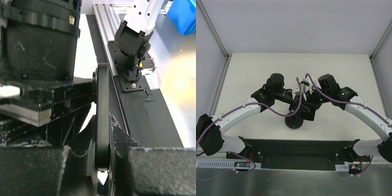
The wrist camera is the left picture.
Depth to the flat black plate at (x=61, y=91), please. I need it in millimetres. Estimated at 93 mm.
How far off is the phone at (x=101, y=105) from whoever took this picture in millimetres? Looks like 104 mm.
How much does the phone at (x=101, y=105) measure along its longest side in millimetres? It's about 75 mm long.
